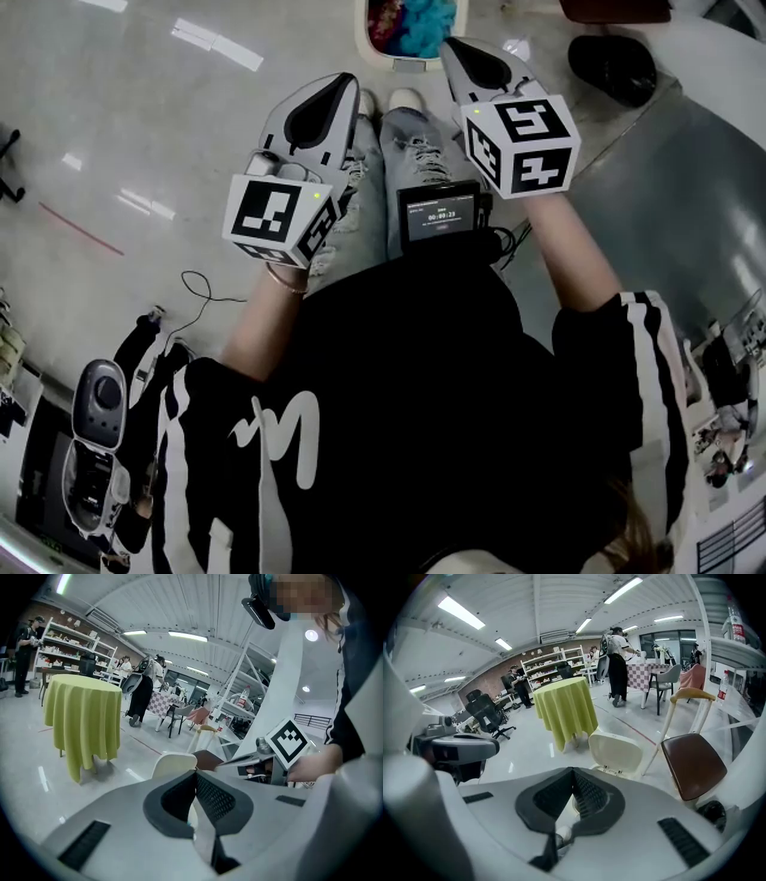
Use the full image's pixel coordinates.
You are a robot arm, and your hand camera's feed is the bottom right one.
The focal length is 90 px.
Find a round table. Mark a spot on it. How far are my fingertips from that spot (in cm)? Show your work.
Where the fingertips would meet: pixel (569, 766), depth ≈ 10.7 cm
Round table: pixel (563, 709), depth ≈ 78.7 cm
Forward = object depth − fingertip depth = 78.7 − 10.7 = 68.0 cm
Right of the fingertips ≈ -8.9 cm
Down from the fingertips ≈ -18.3 cm
Total distance = √(forward² + right² + down²) = √(68.0² + (-8.9)² + (-18.3)²) = 71.0 cm
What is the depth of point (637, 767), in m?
0.260
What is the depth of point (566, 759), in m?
0.957
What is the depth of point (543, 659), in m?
3.720
